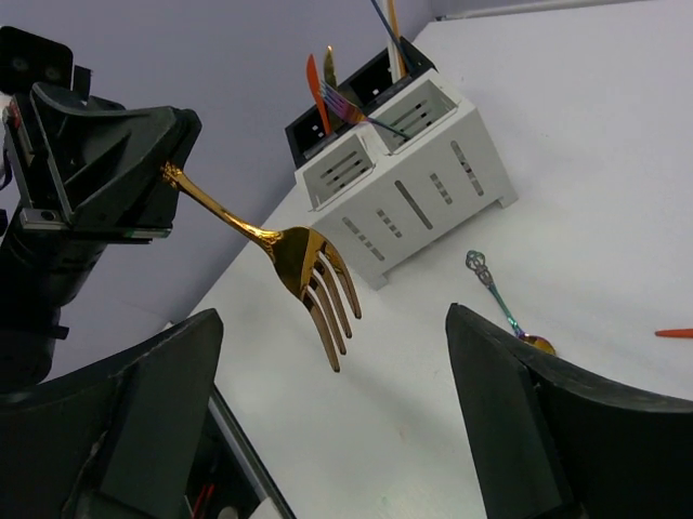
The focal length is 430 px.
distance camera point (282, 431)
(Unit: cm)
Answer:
Depth: 46.6 centimeters.
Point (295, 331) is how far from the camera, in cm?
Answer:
Roughly 54.1 centimeters.
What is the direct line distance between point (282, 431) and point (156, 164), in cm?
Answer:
Around 34.6 centimeters.
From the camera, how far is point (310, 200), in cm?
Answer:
It's 43.9 centimeters away.
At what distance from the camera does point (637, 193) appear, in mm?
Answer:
Maybe 383 millimeters.
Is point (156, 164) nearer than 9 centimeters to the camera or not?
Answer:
no
